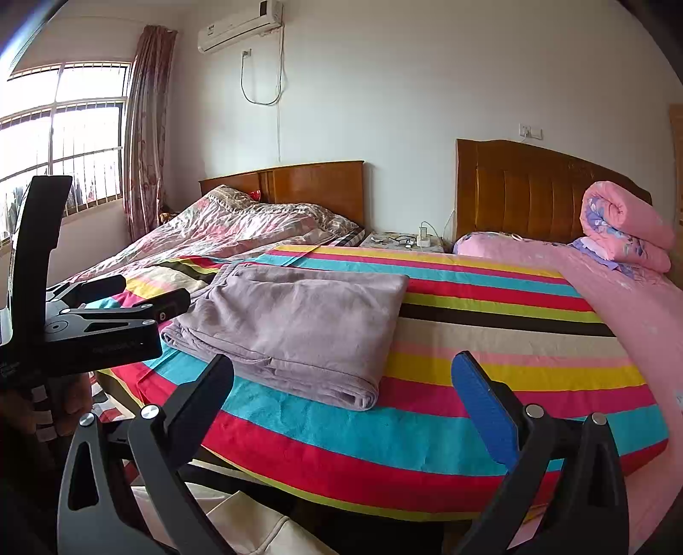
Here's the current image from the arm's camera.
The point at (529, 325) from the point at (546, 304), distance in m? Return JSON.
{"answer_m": 0.11}

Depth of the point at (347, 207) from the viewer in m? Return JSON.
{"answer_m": 1.78}

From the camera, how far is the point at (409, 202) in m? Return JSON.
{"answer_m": 1.67}

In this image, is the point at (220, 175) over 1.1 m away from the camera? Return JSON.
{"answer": true}

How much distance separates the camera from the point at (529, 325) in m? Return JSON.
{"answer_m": 0.34}

